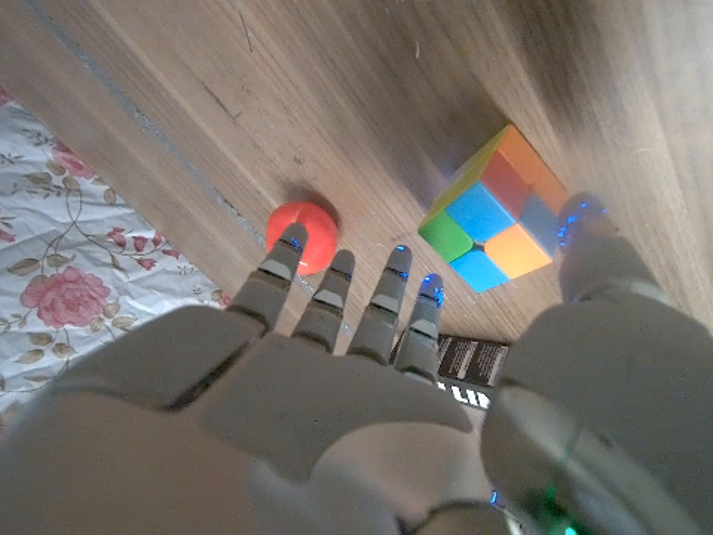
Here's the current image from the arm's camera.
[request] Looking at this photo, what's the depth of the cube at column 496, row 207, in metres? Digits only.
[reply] 0.139
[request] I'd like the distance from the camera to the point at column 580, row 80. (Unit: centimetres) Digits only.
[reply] 13.3
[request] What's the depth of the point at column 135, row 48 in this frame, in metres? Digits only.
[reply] 0.292
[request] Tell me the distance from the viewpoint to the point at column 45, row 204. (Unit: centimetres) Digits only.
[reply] 52.4
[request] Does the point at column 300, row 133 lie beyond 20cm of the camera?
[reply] Yep
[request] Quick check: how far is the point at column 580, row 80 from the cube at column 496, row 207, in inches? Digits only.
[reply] 2.4
